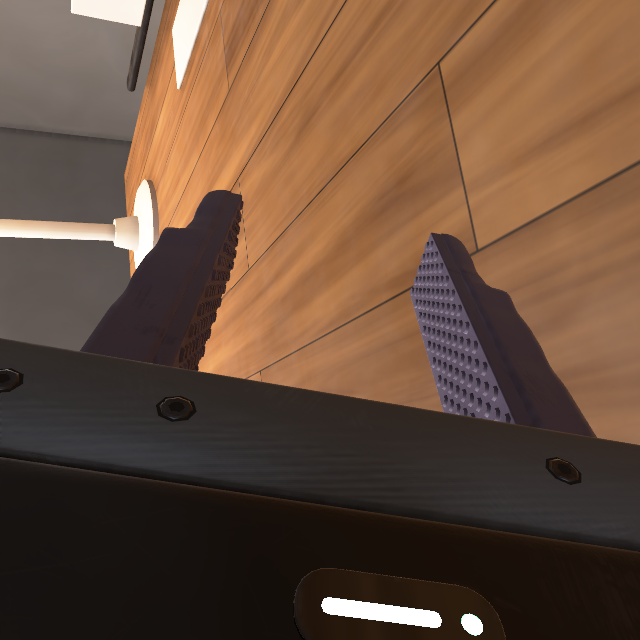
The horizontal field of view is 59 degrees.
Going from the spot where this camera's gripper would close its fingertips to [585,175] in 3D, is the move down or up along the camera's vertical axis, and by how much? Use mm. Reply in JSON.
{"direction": "up", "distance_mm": 40}

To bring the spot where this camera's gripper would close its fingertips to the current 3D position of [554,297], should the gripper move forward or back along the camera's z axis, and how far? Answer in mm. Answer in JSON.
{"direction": "forward", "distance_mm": 80}

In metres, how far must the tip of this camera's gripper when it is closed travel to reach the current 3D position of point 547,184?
0.14

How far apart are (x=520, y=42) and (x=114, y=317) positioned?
0.26 meters

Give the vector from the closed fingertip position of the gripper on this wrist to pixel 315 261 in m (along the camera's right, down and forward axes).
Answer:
(-0.007, -0.028, 0.313)

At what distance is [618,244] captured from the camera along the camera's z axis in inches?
9.22

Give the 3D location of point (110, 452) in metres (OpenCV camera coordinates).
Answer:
(-0.023, 0.014, 0.061)

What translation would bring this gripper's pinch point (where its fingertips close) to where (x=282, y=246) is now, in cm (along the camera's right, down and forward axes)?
(-4.1, -5.0, 38.1)

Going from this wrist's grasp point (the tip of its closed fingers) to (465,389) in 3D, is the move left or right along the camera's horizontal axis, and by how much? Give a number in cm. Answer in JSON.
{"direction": "right", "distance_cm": 2.9}

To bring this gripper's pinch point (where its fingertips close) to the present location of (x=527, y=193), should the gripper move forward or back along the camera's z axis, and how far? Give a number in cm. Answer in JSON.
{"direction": "forward", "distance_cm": 9.3}

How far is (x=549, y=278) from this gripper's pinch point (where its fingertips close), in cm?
13.4

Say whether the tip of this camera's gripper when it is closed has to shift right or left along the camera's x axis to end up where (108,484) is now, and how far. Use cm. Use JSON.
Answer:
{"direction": "left", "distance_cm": 2.5}

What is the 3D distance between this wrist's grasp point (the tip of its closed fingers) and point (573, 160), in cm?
13.9

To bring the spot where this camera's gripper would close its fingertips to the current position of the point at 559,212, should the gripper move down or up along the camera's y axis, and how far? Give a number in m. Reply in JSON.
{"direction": "up", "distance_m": 0.026}

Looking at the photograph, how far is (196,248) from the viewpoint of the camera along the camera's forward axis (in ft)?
0.44

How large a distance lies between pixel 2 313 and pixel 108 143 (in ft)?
3.39

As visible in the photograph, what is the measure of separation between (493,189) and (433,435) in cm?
25.2

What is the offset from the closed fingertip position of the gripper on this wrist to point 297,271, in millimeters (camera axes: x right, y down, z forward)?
(-25, -22, 349)

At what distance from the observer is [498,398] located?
4.29 inches

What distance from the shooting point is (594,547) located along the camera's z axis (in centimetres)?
6.3
